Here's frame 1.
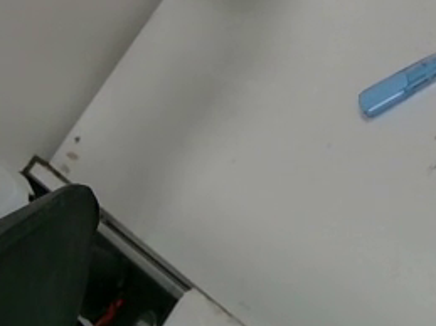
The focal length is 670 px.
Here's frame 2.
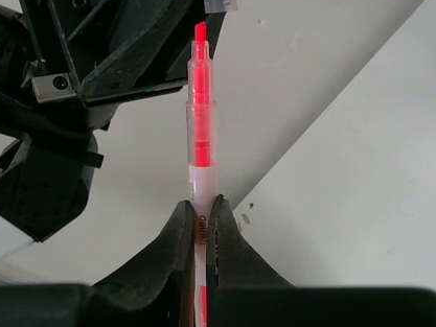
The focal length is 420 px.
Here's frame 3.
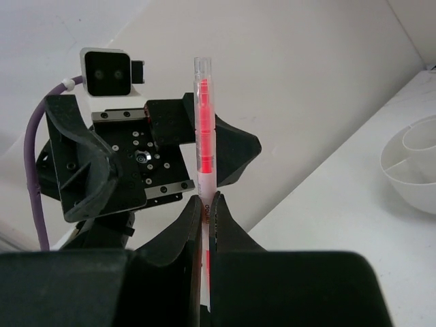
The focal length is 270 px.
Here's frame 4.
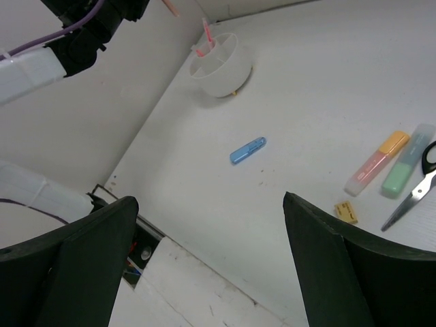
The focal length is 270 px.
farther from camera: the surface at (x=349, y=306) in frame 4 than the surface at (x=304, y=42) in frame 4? no
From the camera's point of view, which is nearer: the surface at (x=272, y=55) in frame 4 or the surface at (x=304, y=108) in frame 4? surface at (x=304, y=108) in frame 4
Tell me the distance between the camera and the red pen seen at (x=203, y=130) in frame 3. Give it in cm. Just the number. 13.0
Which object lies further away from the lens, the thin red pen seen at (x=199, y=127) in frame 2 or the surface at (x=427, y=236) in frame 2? surface at (x=427, y=236) in frame 2
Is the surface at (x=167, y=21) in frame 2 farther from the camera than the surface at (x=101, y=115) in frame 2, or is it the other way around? surface at (x=101, y=115) in frame 2
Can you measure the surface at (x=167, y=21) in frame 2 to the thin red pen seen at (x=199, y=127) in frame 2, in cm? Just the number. 3.7
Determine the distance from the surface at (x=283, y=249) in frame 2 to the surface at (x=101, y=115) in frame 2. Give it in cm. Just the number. 37.2
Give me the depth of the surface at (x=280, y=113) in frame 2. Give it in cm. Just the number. 68.7
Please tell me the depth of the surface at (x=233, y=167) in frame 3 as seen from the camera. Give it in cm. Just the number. 21.0
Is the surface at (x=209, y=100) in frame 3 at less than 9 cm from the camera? no
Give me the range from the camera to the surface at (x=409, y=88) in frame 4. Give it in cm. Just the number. 43.7
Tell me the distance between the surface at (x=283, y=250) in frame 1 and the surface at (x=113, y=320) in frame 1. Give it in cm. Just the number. 19.9
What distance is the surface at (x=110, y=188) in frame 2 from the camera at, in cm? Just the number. 67.2
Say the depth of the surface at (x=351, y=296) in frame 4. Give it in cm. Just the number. 7.2
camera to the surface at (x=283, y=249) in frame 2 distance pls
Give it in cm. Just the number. 56.7
